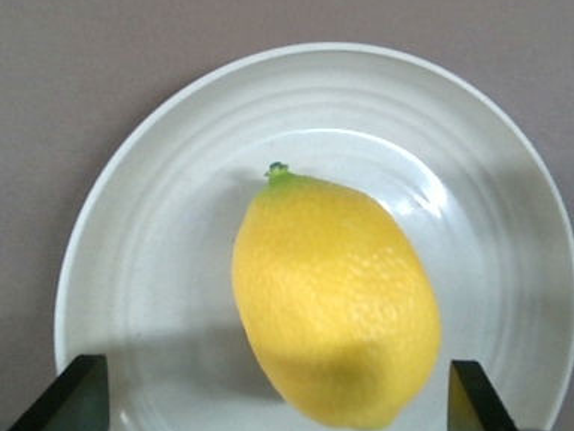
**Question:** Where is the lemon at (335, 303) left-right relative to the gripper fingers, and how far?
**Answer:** right 1.6 centimetres

